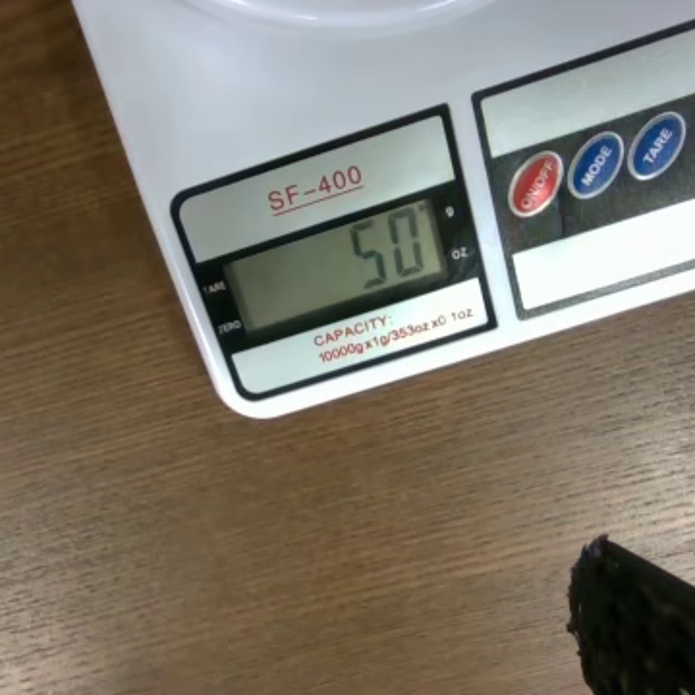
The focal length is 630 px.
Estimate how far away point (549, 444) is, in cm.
18.2
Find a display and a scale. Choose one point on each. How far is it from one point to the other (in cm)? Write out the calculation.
Display: at (373, 253), depth ~ 15.3 cm
Scale: at (450, 174), depth ~ 14.8 cm
Offset across the image ~ 2.5 cm
Depth offset = 15.3 - 14.8 = 0.5 cm
Distance = sqrt(offset across the image**2 + depth offset**2) = sqrt(2.5**2 + 0.5**2) = 2.5 cm
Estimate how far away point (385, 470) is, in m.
0.184
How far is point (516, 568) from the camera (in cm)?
18.9
